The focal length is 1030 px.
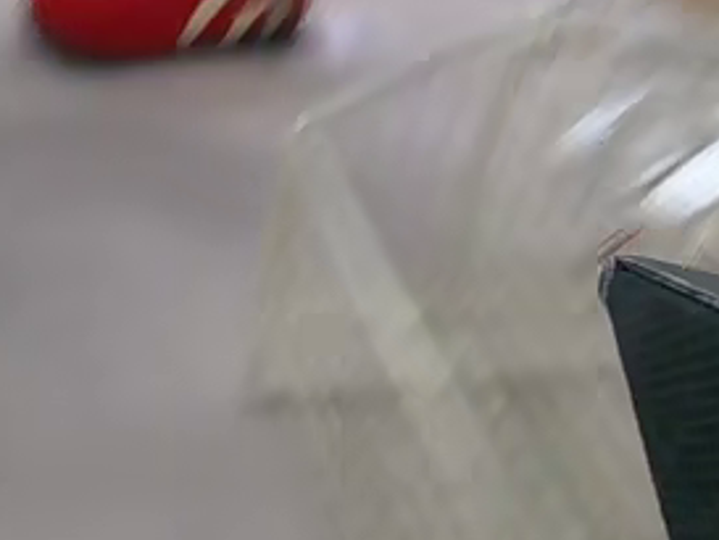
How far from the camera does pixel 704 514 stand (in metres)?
0.092

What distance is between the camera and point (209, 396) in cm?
34.2

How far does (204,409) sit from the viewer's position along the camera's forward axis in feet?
1.106

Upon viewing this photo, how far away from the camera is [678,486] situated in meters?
0.097

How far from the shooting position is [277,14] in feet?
1.719

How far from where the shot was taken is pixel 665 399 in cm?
9.9

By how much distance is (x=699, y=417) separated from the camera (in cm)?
9.3

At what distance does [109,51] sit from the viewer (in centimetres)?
49.3
